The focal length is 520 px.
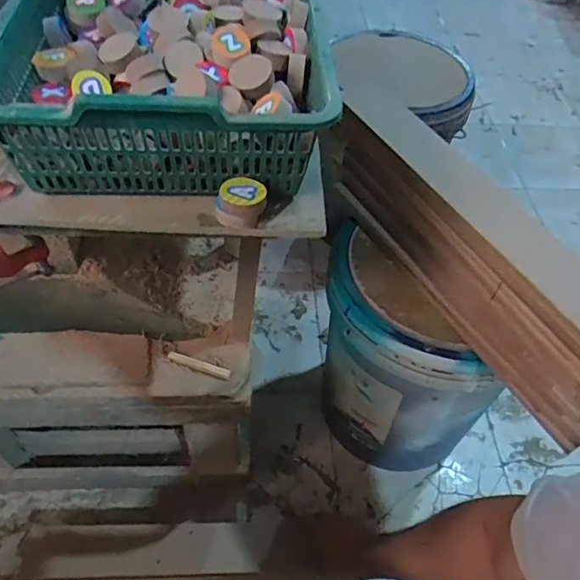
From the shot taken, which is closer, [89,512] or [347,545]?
[347,545]

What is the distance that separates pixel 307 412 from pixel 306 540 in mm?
290

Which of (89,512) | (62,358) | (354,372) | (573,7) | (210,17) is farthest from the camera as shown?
(573,7)

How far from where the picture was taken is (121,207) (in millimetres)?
378

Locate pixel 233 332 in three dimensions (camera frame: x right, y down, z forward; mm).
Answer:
(-68, 53, 639)

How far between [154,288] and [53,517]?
0.475 metres

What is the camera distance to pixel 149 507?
0.828 metres

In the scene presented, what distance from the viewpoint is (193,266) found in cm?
65.6

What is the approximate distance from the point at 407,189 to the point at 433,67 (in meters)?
0.547

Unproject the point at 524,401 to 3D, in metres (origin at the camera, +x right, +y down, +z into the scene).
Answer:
(0.252, 0.120, 0.553)

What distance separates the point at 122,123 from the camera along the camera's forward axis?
1.073 ft

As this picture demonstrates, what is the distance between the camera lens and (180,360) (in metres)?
0.619

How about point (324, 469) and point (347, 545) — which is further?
point (324, 469)

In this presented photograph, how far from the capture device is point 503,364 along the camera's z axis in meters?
0.563

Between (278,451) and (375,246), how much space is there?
0.411 meters

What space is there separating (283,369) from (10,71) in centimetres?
73.5

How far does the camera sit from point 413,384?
650 millimetres

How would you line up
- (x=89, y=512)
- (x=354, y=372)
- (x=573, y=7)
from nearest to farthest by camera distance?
(x=354, y=372) → (x=89, y=512) → (x=573, y=7)

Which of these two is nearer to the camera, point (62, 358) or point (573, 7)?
point (62, 358)

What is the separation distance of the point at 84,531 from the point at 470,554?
540 mm

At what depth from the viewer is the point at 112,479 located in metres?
0.783

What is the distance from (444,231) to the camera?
1.875 feet

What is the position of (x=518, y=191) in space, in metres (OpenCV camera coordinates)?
(0.600, -0.256, 1.382)
